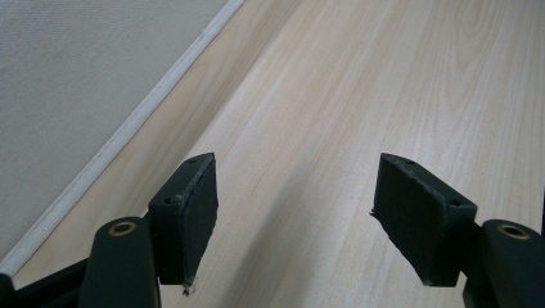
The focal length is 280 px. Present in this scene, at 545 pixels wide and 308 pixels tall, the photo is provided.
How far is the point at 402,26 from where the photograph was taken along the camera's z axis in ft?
0.737

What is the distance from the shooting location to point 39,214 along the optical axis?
13.7 cm

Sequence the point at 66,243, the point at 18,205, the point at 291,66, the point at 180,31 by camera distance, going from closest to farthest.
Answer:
the point at 18,205
the point at 66,243
the point at 180,31
the point at 291,66

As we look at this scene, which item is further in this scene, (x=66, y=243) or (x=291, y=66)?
(x=291, y=66)

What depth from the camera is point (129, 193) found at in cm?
15.6

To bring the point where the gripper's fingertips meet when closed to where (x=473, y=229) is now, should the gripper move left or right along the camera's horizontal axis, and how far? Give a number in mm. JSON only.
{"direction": "right", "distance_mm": 40}

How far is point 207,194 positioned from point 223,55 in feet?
0.457

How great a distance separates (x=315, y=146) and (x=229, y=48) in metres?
0.096

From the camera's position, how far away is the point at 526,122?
19.7 centimetres

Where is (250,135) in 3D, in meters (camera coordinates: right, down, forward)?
(-0.014, -0.012, 0.176)

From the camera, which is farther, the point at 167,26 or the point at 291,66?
the point at 291,66

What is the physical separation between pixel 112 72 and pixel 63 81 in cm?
2.6

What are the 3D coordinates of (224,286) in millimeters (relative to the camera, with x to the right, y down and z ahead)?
(-25, 68, 142)

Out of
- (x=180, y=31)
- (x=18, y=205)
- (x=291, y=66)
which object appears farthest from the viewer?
(x=291, y=66)

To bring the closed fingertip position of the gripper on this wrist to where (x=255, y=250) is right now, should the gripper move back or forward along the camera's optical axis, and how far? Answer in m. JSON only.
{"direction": "forward", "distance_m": 0.037}

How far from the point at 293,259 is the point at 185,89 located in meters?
0.127

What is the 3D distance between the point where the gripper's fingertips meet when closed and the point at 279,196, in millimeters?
53

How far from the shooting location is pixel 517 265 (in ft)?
0.176

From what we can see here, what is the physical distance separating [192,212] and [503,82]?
249mm

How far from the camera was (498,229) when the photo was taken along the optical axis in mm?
64

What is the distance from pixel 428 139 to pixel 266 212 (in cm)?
11.9

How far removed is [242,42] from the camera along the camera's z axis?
20.5 cm

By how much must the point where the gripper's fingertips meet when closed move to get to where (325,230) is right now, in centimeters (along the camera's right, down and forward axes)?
(2.0, 3.6, 4.4)

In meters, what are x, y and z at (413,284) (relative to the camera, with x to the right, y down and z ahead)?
(0.076, 0.070, 0.150)

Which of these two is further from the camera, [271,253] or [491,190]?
[491,190]

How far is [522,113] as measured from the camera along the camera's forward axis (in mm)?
200

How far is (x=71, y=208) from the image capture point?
0.491 ft
